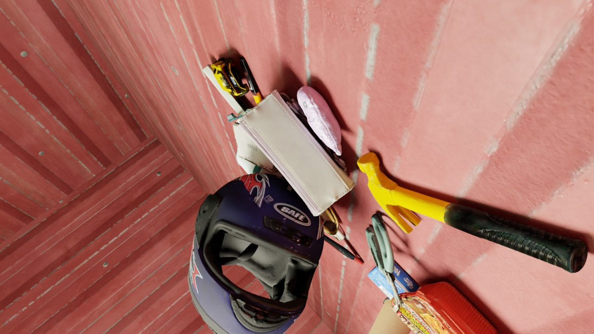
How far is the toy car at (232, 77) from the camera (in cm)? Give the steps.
Edge pixels: (219, 58), (242, 96)
True size ≈ 8.6 cm
Size in the image = √((242 - 219)² + (96 - 58)²) = 44 px
Focal length ≈ 430 px
Distance = focal length · true size / size in the image = 430 · 8.6 / 44 = 84.0 cm
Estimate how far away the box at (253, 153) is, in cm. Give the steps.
Edge pixels: (233, 123), (274, 172)
True size ≈ 13.2 cm
Size in the image = √((274 - 233)² + (172 - 123)²) = 64 px
Distance = focal length · true size / size in the image = 430 · 13.2 / 64 = 88.7 cm
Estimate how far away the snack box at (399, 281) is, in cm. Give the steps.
Edge pixels: (367, 274), (419, 287)
True size ≈ 11.4 cm
Size in the image = √((419 - 367)² + (287 - 274)²) = 54 px
Distance = focal length · true size / size in the image = 430 · 11.4 / 54 = 90.8 cm
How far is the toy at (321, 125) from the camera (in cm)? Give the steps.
Edge pixels: (302, 86), (341, 154)
True size ≈ 11.8 cm
Size in the image = √((341 - 302)² + (154 - 86)²) = 78 px
Distance = focal length · true size / size in the image = 430 · 11.8 / 78 = 65.1 cm
